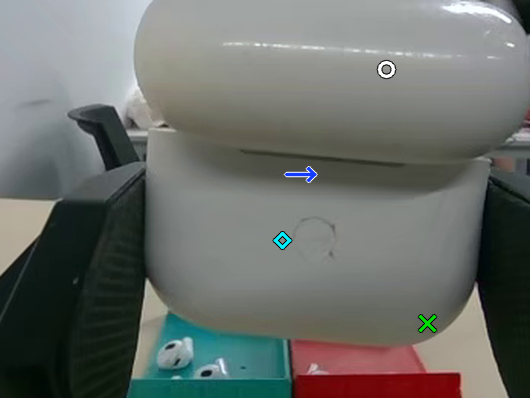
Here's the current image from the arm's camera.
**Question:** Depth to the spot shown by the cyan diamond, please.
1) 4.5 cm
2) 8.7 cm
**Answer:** 2)

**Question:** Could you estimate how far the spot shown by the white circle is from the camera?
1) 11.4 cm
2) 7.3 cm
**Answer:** 2)

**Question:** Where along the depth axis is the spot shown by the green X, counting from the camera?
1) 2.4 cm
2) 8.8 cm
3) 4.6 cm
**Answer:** 2)

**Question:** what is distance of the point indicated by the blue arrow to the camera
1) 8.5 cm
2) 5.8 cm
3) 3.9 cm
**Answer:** 1)

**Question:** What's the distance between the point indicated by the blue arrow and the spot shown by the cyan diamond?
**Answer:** 1.1 cm.

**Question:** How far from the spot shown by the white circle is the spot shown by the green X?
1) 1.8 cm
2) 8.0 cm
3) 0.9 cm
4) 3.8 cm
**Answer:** 4)

